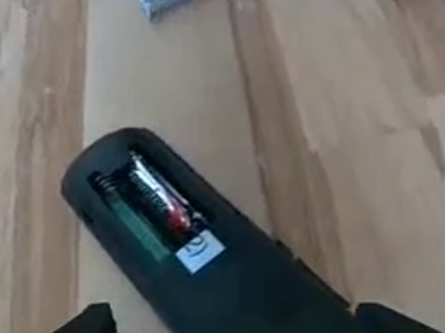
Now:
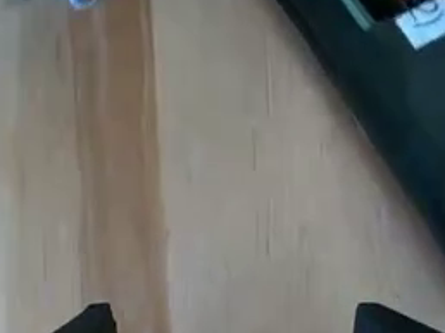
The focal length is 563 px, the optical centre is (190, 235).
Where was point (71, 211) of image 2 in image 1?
out of view
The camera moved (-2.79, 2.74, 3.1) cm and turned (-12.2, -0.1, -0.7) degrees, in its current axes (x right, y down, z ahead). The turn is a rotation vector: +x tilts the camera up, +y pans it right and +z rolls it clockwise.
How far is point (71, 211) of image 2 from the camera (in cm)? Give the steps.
In image 1: out of view, so can't triangulate
Depth by eye ≈ 15.2 cm
